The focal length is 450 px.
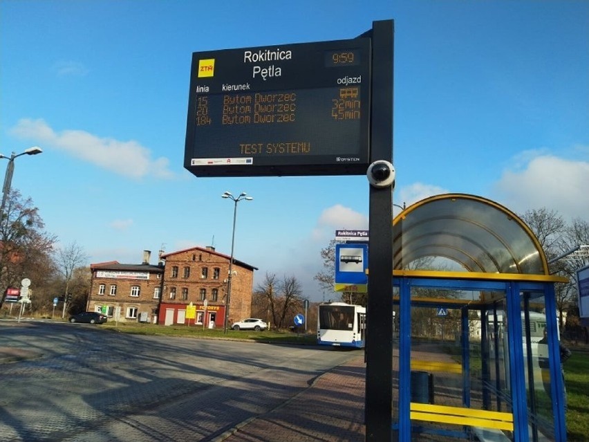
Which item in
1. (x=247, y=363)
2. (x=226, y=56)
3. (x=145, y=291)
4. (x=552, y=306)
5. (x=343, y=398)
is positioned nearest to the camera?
(x=552, y=306)

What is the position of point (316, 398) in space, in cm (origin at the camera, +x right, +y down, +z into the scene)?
(51, 418, 1064)

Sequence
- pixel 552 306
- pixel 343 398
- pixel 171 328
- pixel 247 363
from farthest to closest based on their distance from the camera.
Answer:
pixel 171 328 > pixel 247 363 > pixel 343 398 > pixel 552 306

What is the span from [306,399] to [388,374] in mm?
6233

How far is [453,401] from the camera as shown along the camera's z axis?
6730mm

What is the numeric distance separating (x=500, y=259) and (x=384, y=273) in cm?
318

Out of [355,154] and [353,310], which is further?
[353,310]

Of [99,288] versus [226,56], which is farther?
[99,288]

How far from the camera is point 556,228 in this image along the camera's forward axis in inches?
1596

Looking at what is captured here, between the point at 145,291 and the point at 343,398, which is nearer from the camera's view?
the point at 343,398

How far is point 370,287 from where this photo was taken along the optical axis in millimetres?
4844

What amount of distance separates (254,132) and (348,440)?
485cm

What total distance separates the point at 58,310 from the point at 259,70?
69388 millimetres

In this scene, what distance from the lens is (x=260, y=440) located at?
6641 mm

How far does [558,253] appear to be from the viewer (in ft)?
131

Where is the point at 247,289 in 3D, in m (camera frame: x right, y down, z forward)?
(-6.59, 9.66, 63.59)

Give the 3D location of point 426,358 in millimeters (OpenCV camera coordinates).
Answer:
(2099, 2181, 7141)

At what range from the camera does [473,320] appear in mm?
8453

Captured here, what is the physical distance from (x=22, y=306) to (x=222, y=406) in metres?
41.8

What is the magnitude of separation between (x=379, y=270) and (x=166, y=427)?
493 cm

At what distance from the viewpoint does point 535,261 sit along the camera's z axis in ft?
19.4

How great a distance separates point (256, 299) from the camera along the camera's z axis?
2672 inches

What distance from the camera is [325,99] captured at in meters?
6.10
